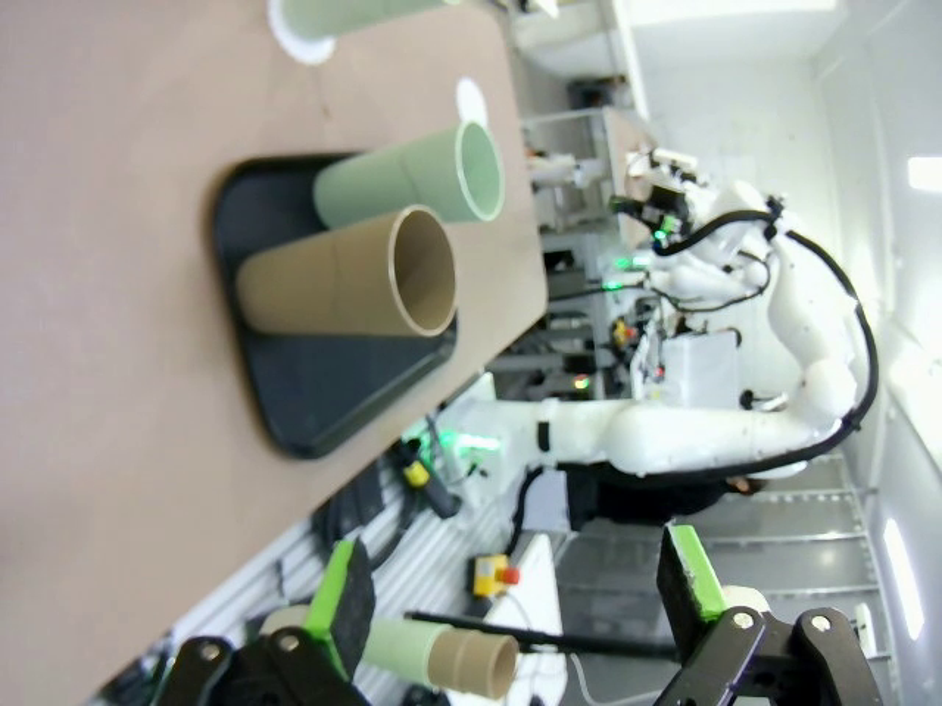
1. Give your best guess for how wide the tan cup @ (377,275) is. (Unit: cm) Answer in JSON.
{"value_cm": 7.1}
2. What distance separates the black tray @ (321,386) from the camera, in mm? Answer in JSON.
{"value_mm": 480}
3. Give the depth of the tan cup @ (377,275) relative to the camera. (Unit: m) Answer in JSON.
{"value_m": 0.314}
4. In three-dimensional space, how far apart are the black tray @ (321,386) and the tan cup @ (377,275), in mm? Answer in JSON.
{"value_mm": 199}
